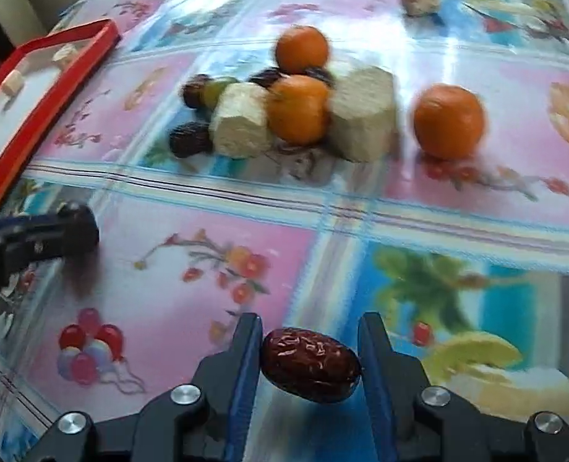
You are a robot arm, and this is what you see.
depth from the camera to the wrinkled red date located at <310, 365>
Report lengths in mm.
105 millimeters.
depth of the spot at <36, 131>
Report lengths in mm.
277 millimeters.
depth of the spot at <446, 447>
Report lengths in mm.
59 millimeters.
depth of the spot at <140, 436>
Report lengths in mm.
64 millimeters.
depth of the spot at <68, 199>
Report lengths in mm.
228 millimeters.
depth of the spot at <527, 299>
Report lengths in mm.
120 millimeters.
